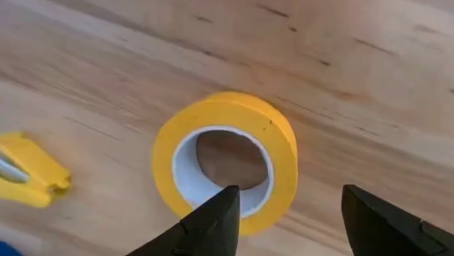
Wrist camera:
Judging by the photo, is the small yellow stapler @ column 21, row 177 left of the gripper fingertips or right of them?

left

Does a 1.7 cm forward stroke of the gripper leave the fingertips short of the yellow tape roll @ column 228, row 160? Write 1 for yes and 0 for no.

1

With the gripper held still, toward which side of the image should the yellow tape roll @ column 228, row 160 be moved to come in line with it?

right

